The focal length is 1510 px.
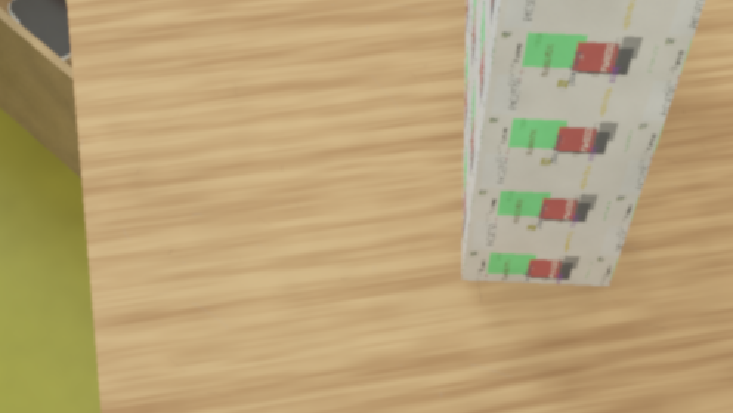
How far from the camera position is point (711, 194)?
67.7 centimetres

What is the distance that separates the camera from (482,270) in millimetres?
646

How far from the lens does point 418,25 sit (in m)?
0.719

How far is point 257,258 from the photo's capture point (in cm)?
66.1

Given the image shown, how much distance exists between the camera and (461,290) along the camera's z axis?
654mm

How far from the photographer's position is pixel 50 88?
40.68 inches

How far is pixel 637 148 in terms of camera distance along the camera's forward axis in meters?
0.551
